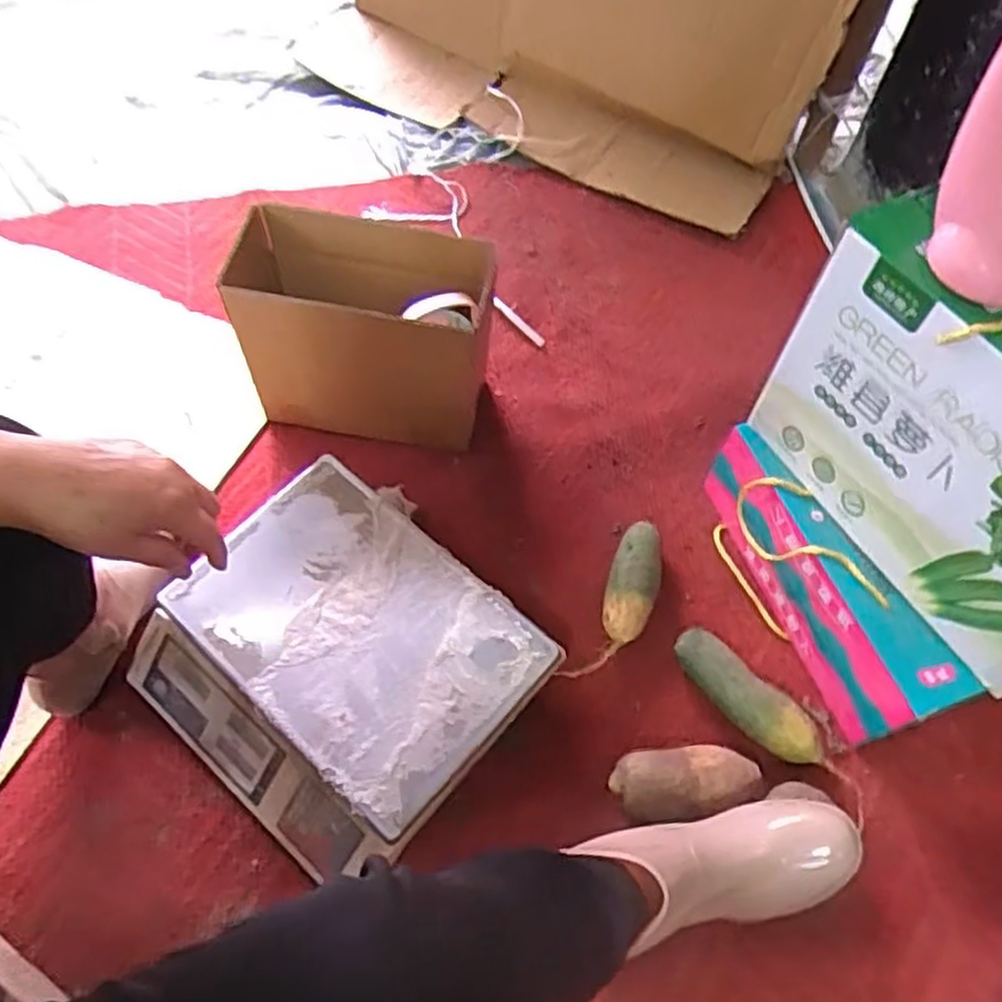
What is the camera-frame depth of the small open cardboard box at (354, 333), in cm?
89.1
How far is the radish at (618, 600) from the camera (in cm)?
82.9
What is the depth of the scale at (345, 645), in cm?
76.6
